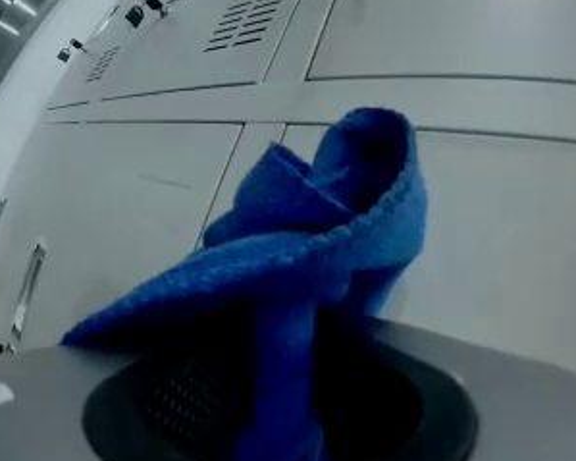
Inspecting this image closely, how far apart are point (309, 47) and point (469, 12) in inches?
3.88

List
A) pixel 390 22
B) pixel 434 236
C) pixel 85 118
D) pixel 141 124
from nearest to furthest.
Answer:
pixel 434 236 → pixel 390 22 → pixel 141 124 → pixel 85 118

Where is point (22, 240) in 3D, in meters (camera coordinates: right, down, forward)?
(-0.339, 0.030, 0.304)

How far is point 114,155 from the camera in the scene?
9.24 inches

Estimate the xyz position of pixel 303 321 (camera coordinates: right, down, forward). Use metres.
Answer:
(0.004, 0.027, 0.087)

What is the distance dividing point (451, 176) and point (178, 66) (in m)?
0.245

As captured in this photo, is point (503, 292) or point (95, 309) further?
point (95, 309)

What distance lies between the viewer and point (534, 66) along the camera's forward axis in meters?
0.095

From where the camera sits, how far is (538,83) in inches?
3.67

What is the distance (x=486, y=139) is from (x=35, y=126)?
0.694 meters

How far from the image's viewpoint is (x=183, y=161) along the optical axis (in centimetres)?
18.4

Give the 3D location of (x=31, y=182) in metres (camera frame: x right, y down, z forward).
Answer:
(-0.377, -0.052, 0.345)

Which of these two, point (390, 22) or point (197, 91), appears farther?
point (197, 91)

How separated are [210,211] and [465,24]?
174mm

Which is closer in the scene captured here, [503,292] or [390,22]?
[503,292]

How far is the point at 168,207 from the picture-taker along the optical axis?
17.9cm

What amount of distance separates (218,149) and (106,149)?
0.153m

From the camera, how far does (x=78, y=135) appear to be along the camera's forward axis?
0.298m

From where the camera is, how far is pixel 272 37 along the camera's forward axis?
0.179 meters

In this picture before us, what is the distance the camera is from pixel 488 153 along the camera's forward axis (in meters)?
0.101

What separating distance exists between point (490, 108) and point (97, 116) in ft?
1.214

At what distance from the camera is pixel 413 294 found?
0.105 metres

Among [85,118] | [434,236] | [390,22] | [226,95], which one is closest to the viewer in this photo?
[434,236]
